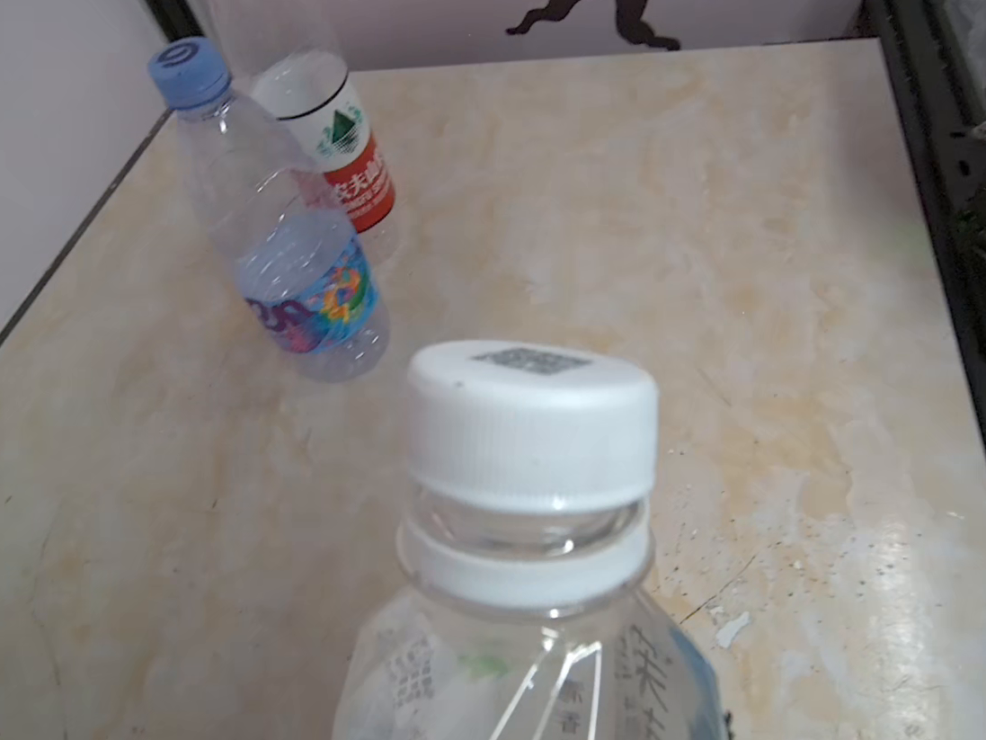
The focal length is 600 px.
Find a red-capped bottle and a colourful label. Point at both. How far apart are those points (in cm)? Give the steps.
Red-capped bottle: pixel (273, 33), depth ≈ 33.7 cm
Colourful label: pixel (309, 322), depth ≈ 36.5 cm
Offset in the image plane ≈ 14.7 cm
Depth offset = 36.5 − 33.7 = 2.8 cm
Straight-line distance = √(offset in the image plane² + depth offset²) = √(14.7² + 2.8²) = 15.0 cm
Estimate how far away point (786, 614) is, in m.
0.30
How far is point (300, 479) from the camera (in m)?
0.38
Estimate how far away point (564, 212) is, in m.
0.47
